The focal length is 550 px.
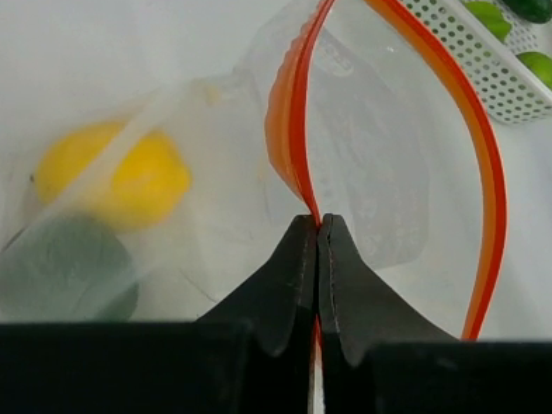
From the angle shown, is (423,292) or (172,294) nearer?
(172,294)

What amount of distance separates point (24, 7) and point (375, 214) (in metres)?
0.304

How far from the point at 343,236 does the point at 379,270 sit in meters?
0.321

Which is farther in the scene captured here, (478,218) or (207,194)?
(478,218)

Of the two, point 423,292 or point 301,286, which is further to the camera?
point 423,292

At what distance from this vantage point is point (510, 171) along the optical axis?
545 mm

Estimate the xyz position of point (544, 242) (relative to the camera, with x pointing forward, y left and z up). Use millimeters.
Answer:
(536, -269, -36)

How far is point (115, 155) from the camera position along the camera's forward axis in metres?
0.323

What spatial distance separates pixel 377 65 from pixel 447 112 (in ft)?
0.286

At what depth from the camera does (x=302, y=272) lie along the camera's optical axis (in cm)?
10.4

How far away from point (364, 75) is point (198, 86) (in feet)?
0.529

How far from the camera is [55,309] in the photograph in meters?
0.326

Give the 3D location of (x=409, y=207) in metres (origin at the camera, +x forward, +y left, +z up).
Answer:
(0.475, -0.117, 0.000)

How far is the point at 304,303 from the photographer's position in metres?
0.091

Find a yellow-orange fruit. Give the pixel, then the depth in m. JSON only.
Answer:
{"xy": [118, 174], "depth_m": 0.321}

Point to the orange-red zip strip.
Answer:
[486,174]

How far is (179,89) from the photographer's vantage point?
0.412 m

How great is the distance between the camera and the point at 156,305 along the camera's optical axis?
1.155ft

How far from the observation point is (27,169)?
0.354m
